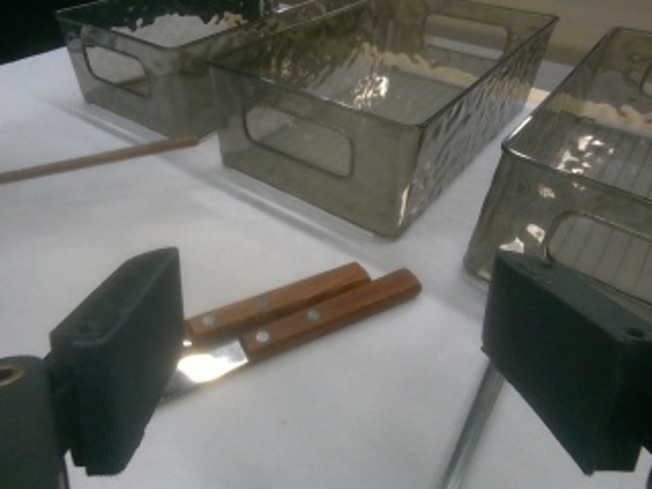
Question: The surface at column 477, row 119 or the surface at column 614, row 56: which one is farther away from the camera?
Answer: In terms of distance to the camera, between the surface at column 477, row 119 and the surface at column 614, row 56 the larger belongs to the surface at column 614, row 56.

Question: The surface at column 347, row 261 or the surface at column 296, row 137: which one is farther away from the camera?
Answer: In terms of distance to the camera, between the surface at column 347, row 261 and the surface at column 296, row 137 the larger belongs to the surface at column 296, row 137.

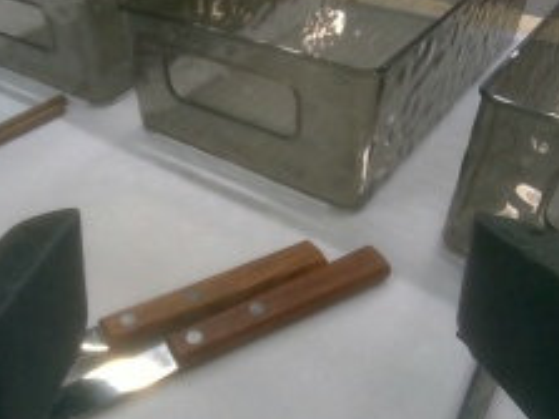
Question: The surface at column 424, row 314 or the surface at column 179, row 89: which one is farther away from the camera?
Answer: In terms of distance to the camera, between the surface at column 424, row 314 and the surface at column 179, row 89 the larger belongs to the surface at column 179, row 89.

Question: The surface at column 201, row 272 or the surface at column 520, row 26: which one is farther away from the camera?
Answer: In terms of distance to the camera, between the surface at column 201, row 272 and the surface at column 520, row 26 the larger belongs to the surface at column 520, row 26.

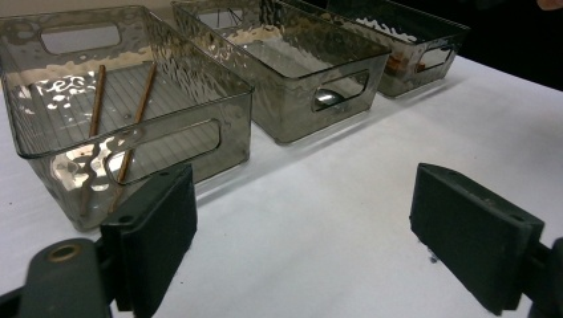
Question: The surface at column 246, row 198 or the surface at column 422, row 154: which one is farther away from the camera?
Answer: In terms of distance to the camera, between the surface at column 246, row 198 and the surface at column 422, row 154 the larger belongs to the surface at column 422, row 154.

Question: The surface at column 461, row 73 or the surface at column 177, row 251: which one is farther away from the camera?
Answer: In terms of distance to the camera, between the surface at column 461, row 73 and the surface at column 177, row 251 the larger belongs to the surface at column 461, row 73.

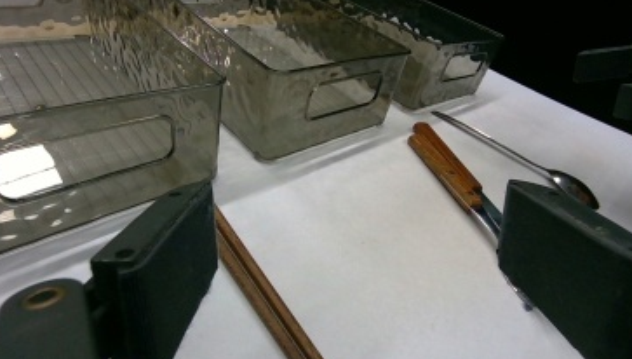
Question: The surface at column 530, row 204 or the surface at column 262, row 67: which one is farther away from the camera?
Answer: In terms of distance to the camera, between the surface at column 530, row 204 and the surface at column 262, row 67 the larger belongs to the surface at column 262, row 67.

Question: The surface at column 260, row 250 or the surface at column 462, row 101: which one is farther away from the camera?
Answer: In terms of distance to the camera, between the surface at column 260, row 250 and the surface at column 462, row 101 the larger belongs to the surface at column 462, row 101.

